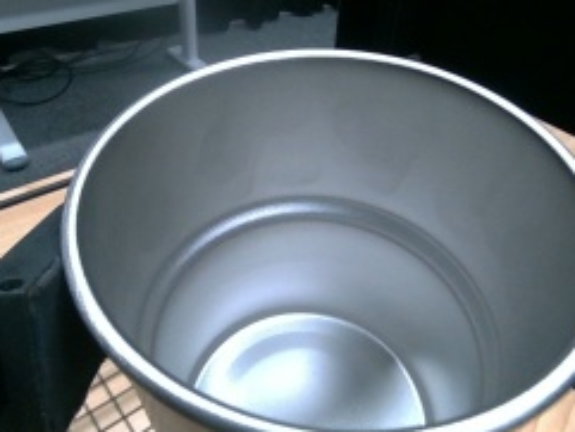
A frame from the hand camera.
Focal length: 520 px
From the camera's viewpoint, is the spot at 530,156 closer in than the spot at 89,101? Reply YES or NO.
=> YES
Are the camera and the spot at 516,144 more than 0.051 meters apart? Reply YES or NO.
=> YES
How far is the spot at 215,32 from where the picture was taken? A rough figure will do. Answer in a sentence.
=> The spot at 215,32 lies at roughly 2.21 meters from the camera.
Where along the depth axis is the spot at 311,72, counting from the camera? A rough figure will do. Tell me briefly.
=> The depth at the spot at 311,72 is 0.09 meters.
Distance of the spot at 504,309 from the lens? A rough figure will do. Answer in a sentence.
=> Along the camera's viewing axis, the spot at 504,309 is 0.09 meters out.
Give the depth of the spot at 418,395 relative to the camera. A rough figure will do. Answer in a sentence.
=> In camera coordinates, the spot at 418,395 has a depth of 0.11 meters.
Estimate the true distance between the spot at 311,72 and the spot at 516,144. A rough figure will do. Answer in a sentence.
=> The spot at 311,72 and the spot at 516,144 sit about 0.04 meters from each other.
